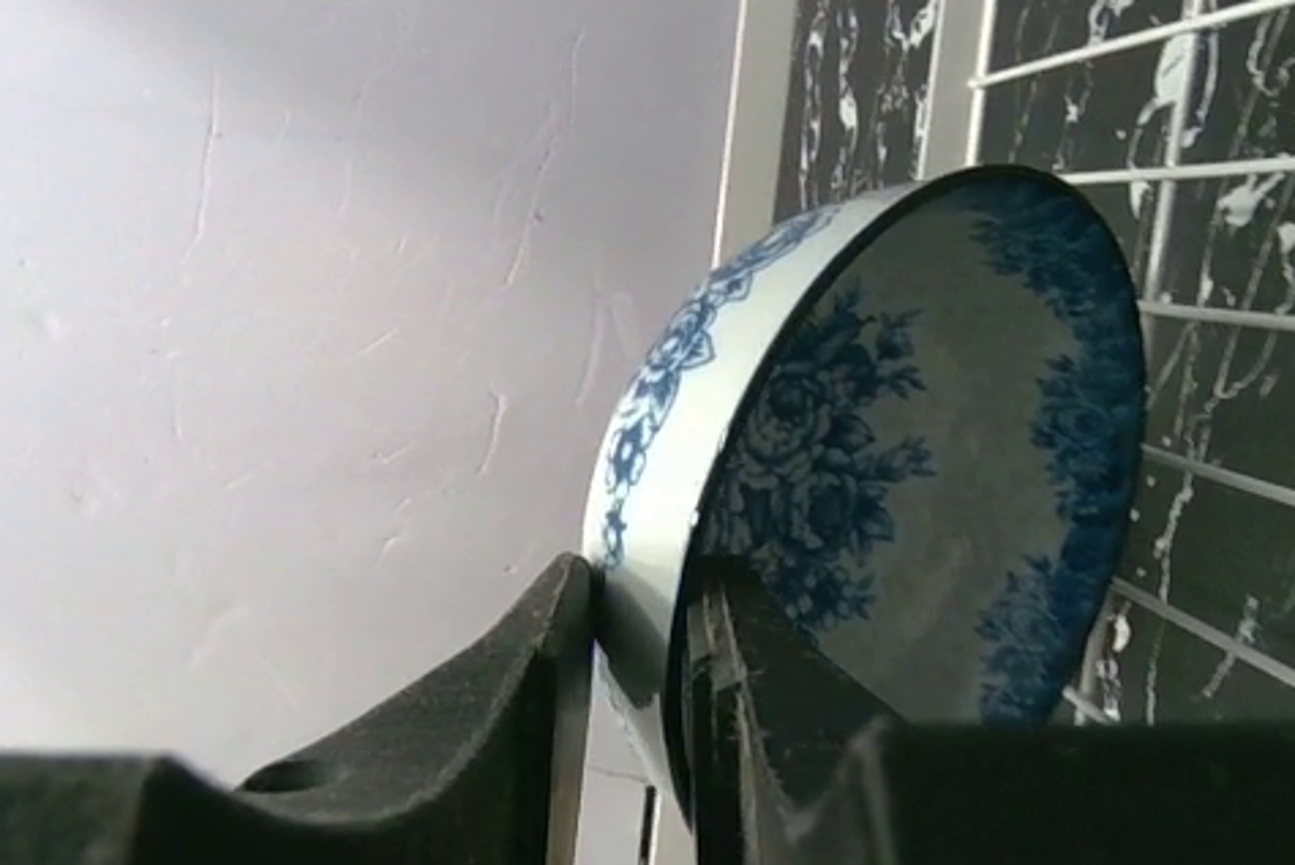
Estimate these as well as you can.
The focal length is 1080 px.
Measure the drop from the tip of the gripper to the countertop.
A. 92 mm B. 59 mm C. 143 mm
C. 143 mm
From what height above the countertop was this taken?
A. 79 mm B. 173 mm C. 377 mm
B. 173 mm
